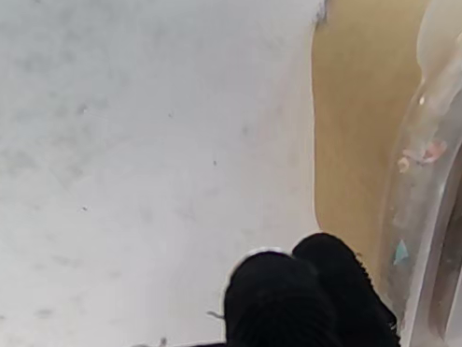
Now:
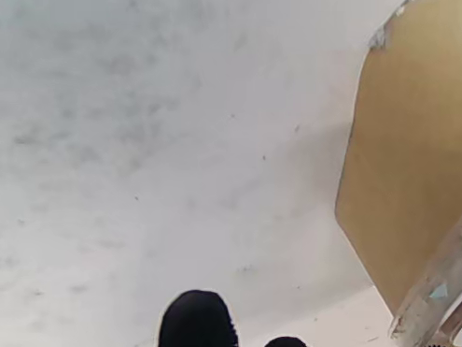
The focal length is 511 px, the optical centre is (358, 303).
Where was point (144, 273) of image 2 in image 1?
[111, 295]
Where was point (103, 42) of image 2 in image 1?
[14, 39]
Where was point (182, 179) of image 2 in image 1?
[130, 187]
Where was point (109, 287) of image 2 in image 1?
[77, 311]
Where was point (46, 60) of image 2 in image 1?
out of view
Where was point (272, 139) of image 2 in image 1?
[219, 142]
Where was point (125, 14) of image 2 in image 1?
[31, 9]
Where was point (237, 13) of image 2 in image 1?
[149, 4]
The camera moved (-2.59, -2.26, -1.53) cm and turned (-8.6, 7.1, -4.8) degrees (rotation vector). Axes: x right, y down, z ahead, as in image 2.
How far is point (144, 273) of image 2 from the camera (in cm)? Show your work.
In image 1: (111, 295)
Lens distortion: small
Without the rotation = (111, 295) rotated by (8.6, -7.1, 4.8) degrees = (27, 189)
Disparity in x = 27 − 144 = -117 px
Pixels from centre = 27 − 358 = -331 px
Depth = (focal length × move right − pixels from centre × move ahead) ÷ disparity = (511 × (-2.59) − (-331) × (-1.53)) ÷ (-117) = (-1323.49 − 506.43) ÷ (-117) = -1829.92 ÷ (-117) = 15.6 cm
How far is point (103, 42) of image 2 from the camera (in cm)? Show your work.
In image 1: (14, 39)
Lens distortion: small
Without the rotation = (14, 39) rotated by (8.6, -7.1, 4.8) degrees = (-100, -141)
Disparity in x = -100 − 103 = -203 px
Pixels from centre = -100 − 358 = -458 px
Depth = (focal length × move right − pixels from centre × move ahead) ÷ disparity = (511 × (-2.59) − (-458) × (-1.53)) ÷ (-203) = (-1323.49 − 700.74) ÷ (-203) = -2024.23 ÷ (-203) = 10.0 cm
